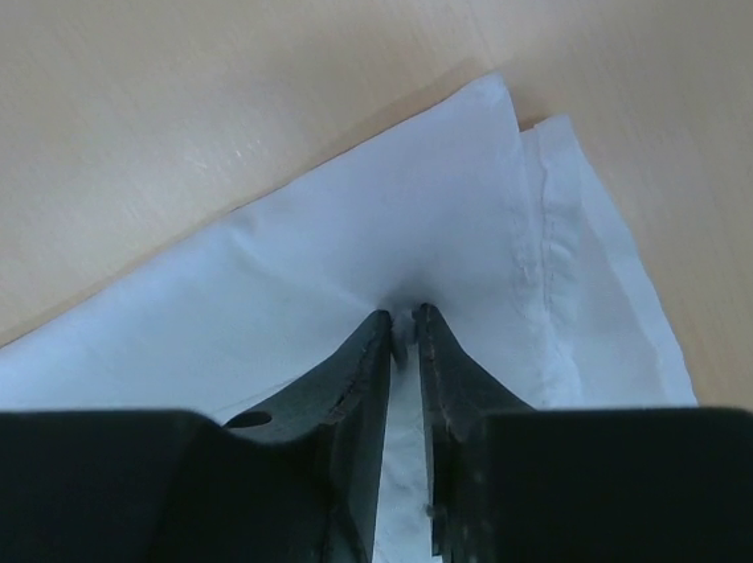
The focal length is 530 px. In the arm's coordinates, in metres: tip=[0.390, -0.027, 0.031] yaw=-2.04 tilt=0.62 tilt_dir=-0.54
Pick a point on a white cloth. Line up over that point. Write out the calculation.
White cloth: pixel (454, 213)
Going straight down, the gripper lands at: (405, 321)
Offset right in the image ≈ 0.014 m
Offset up in the image ≈ 0.033 m
Image right, in the arm's axes = (cos(yaw), sin(yaw)) = (cos(-2.04), sin(-2.04)) = (-0.452, -0.892)
Image up, in the arm's axes = (-sin(yaw), cos(yaw)) = (0.892, -0.452)
Move = offset right * image right + offset up * image up = 0.014 * (-0.452, -0.892) + 0.033 * (0.892, -0.452) = (0.023, -0.027) m
Goal = tip + move = (0.390, -0.027) + (0.023, -0.027) = (0.413, -0.054) m
Distance to move = sqrt(0.023^2 + (-0.027)^2) = 0.035 m
Lined up to begin with (within 0.02 m)? 0.035 >= 0.02, so no
